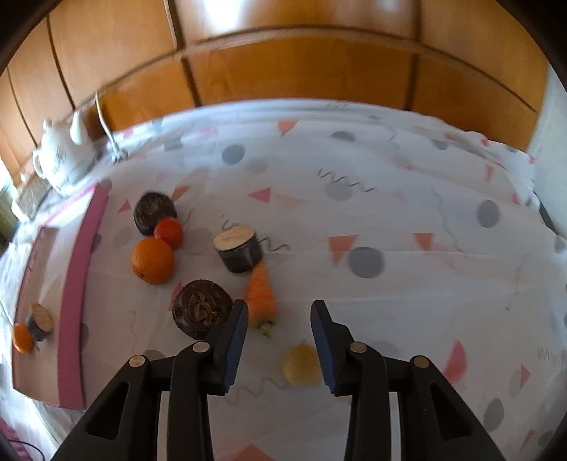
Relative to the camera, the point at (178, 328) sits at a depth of 0.145 m.
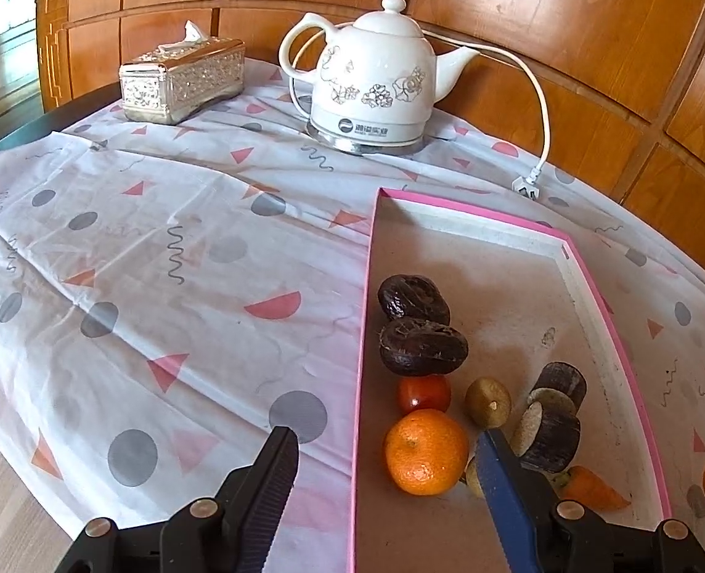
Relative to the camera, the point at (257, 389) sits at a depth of 0.196 m.
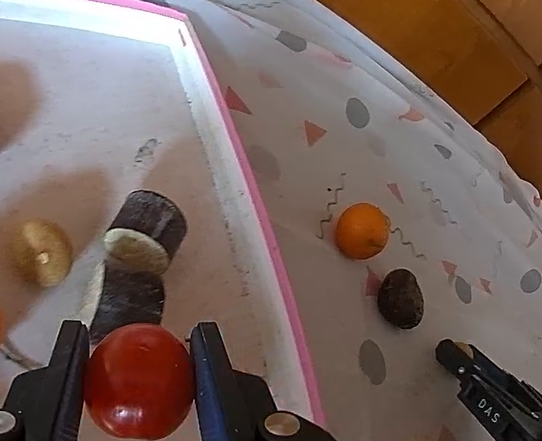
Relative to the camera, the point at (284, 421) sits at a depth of 0.078 m.
